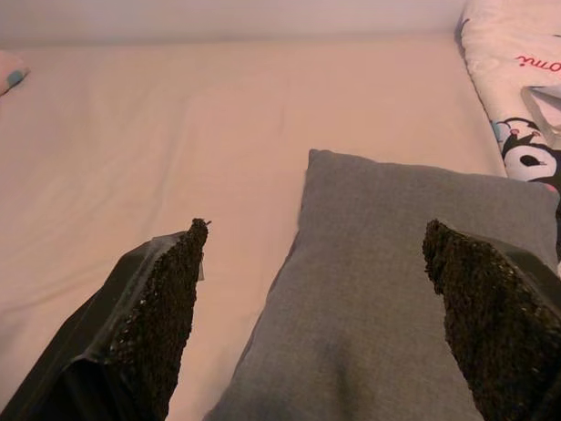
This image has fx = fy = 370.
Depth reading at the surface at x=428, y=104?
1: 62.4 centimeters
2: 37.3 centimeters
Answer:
1
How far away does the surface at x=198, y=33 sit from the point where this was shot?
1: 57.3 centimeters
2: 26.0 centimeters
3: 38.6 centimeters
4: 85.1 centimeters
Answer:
4
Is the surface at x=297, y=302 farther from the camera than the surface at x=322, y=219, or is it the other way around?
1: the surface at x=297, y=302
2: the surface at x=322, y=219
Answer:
2
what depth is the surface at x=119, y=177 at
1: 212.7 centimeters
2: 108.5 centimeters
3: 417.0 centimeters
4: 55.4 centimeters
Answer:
4
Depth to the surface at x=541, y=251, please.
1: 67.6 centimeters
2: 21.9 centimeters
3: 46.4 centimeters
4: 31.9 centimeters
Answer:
4
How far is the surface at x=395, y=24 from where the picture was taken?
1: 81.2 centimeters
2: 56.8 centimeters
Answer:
1
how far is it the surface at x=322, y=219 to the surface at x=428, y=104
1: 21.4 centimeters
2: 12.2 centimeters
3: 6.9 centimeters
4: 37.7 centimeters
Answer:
4
